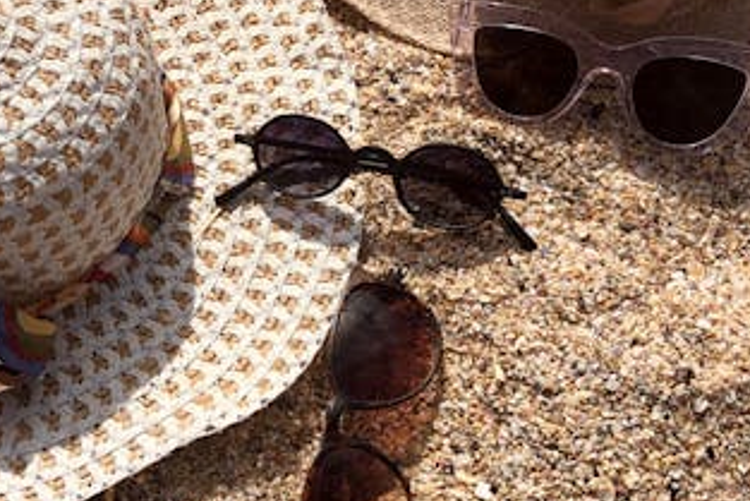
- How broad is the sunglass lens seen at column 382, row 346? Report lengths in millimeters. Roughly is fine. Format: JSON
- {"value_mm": 55}
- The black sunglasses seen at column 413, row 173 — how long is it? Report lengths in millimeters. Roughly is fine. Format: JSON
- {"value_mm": 136}
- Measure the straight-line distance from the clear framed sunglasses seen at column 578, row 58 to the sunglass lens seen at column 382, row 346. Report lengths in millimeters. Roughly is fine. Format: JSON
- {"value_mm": 177}
